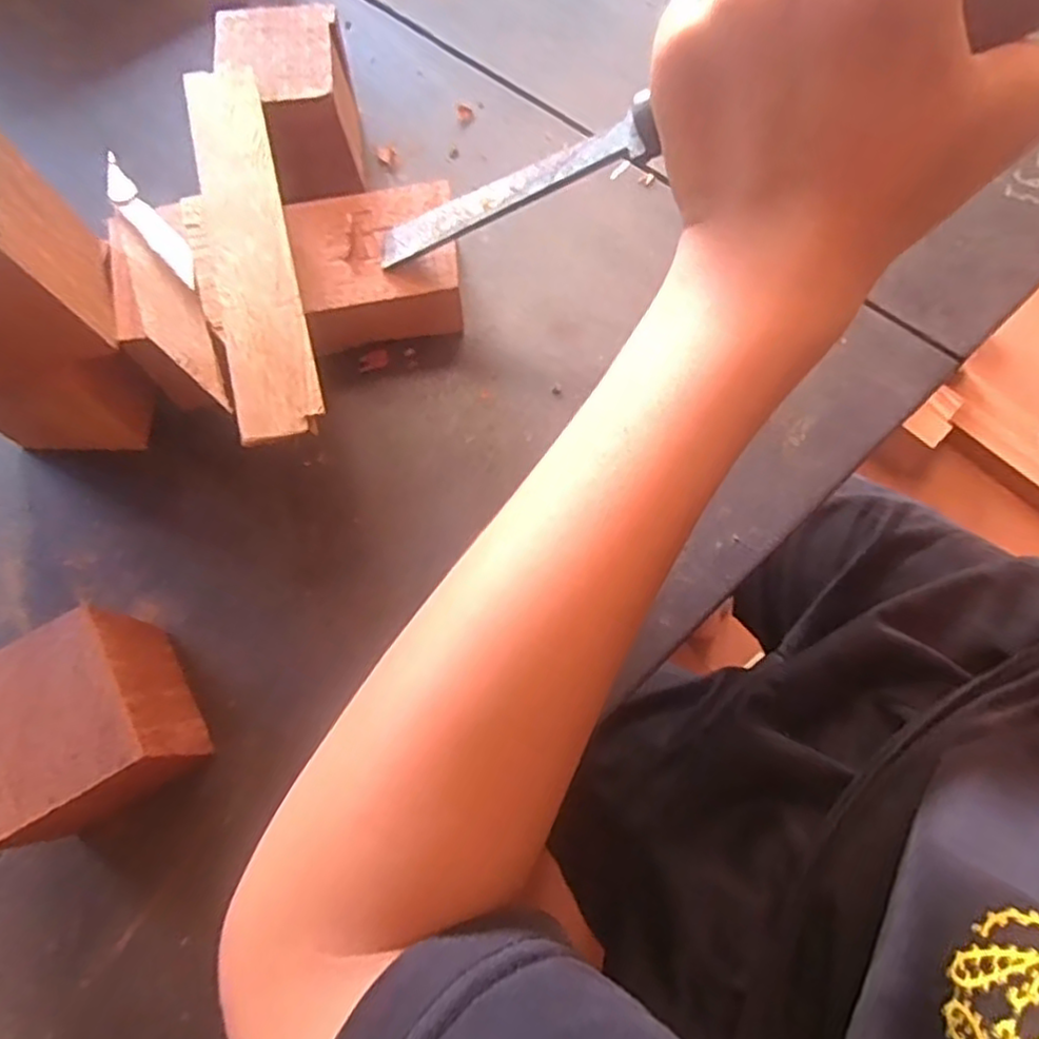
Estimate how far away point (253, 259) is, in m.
0.259
